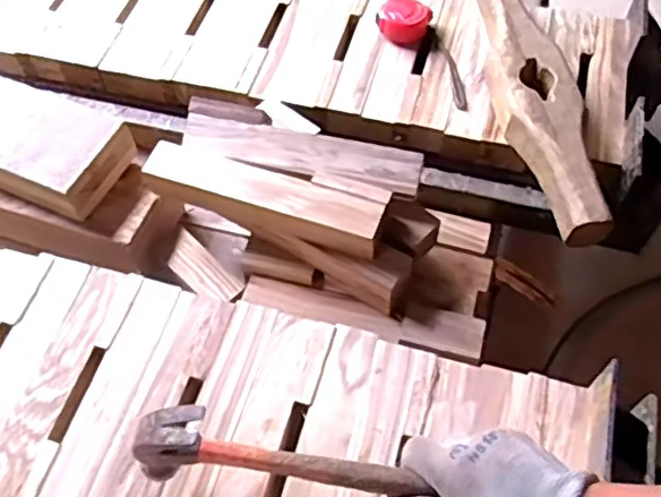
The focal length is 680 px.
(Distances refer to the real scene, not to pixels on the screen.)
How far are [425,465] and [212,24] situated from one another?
2.039ft

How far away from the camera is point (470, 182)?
30.89 inches

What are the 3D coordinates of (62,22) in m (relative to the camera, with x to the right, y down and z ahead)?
(-0.351, -0.297, 0.881)

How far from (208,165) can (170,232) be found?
0.117m

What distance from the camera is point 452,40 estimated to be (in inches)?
33.71

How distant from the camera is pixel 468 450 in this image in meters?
0.474

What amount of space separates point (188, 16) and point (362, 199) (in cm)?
39.7

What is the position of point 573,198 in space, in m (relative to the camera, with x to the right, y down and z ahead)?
(0.241, -0.050, 0.672)

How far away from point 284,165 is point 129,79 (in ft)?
0.924

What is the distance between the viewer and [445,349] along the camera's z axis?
669mm

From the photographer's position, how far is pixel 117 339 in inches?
25.27

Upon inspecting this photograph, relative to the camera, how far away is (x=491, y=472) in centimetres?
46.2

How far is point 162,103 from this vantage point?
845mm

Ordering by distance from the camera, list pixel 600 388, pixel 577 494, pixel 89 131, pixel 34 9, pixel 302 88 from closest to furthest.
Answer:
pixel 577 494
pixel 600 388
pixel 89 131
pixel 302 88
pixel 34 9

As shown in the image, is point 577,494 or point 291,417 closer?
point 577,494

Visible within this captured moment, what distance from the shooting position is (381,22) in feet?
2.744

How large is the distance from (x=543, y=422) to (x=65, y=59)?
2.297 feet

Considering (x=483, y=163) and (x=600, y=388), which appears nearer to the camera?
(x=600, y=388)

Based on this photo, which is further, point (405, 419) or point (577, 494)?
point (405, 419)

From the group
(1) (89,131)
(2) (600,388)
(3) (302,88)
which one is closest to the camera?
(2) (600,388)

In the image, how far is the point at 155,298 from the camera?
0.662 meters

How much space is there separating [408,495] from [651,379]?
47.96 inches

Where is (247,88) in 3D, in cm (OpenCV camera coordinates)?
(-10.1, -19.3, 81.5)
